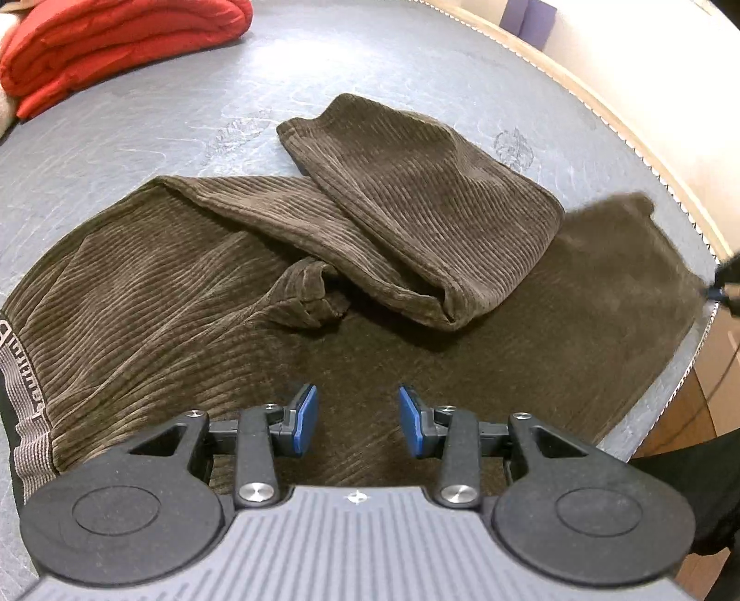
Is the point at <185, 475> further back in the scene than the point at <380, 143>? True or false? False
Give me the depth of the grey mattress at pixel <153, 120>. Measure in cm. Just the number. 38.9
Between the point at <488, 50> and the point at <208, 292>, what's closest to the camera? point at <208, 292>
